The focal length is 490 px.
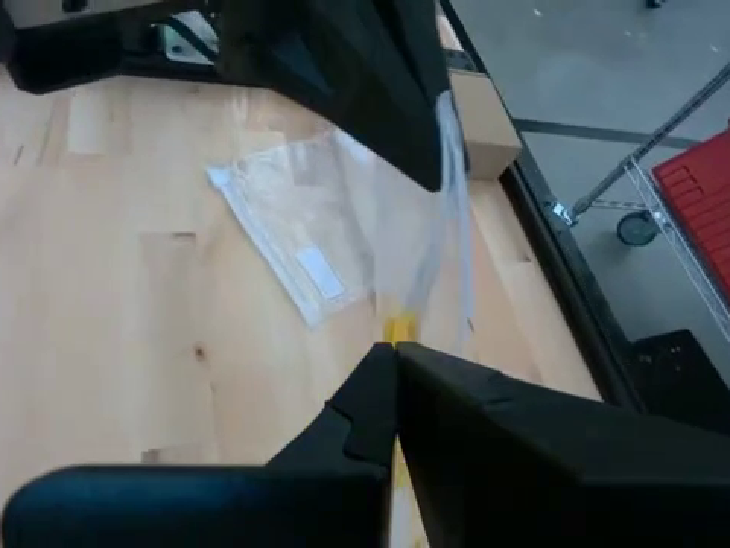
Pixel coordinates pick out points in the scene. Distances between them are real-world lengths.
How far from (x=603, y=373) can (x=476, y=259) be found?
143 mm

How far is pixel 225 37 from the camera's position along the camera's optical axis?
139 millimetres

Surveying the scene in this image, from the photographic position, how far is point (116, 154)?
380mm

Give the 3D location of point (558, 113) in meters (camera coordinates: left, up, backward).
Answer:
(-0.802, 0.665, -2.073)

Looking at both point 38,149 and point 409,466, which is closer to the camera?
point 409,466

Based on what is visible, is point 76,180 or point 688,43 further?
point 688,43

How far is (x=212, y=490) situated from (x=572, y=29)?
301.8cm

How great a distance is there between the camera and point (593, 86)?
7.590 feet

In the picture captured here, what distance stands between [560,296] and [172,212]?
34.5 centimetres

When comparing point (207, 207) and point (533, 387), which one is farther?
point (207, 207)

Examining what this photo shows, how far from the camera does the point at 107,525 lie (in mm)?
35

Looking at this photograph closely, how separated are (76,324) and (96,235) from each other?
7.0 cm

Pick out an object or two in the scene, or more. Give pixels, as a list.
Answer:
- yellow rubber band [399, 323]

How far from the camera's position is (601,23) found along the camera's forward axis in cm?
272.9

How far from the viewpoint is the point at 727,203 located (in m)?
1.151

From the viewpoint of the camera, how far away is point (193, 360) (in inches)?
12.57

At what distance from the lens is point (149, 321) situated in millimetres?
322

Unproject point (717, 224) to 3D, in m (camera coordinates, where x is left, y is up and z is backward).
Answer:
(-0.808, 0.113, -1.156)
